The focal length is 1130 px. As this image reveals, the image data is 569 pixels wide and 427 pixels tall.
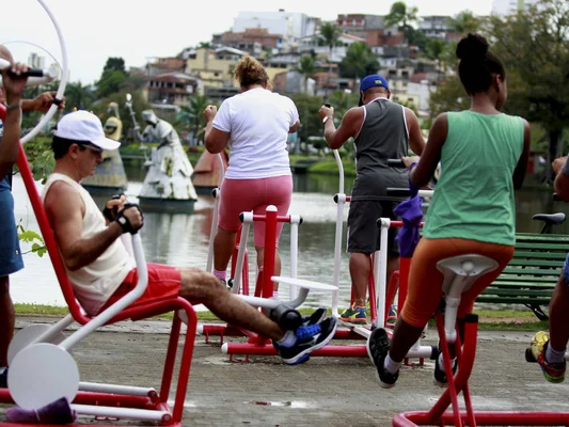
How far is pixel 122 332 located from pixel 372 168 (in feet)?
6.68

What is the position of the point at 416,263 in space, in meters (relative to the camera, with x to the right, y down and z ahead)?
(0.57, 0.21, 4.83)

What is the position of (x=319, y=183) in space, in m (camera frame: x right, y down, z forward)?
(2.31, -2.00, 74.04)

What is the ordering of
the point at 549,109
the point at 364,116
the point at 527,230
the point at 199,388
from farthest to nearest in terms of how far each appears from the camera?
the point at 549,109 → the point at 527,230 → the point at 364,116 → the point at 199,388

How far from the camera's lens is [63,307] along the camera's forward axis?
886 centimetres

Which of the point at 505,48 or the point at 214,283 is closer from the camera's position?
the point at 214,283

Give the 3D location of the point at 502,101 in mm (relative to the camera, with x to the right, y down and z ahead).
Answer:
(953, -488, 4931)

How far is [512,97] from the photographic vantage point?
2956 inches

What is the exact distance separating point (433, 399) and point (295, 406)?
855 mm

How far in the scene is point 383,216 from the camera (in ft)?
25.6

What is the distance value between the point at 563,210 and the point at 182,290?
40975 millimetres

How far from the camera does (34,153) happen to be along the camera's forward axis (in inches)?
368

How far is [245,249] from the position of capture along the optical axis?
7753mm

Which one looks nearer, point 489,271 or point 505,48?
point 489,271

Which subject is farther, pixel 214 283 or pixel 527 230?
pixel 527 230

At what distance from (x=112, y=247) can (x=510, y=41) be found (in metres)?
76.9

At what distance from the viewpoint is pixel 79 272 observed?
478 cm

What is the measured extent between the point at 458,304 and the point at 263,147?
2953 mm

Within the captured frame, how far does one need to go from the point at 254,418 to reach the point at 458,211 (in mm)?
1481

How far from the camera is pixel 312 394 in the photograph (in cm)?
611

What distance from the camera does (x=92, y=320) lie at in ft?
15.4

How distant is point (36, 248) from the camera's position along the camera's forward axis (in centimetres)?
937

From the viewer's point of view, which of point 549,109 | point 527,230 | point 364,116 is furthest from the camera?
point 549,109
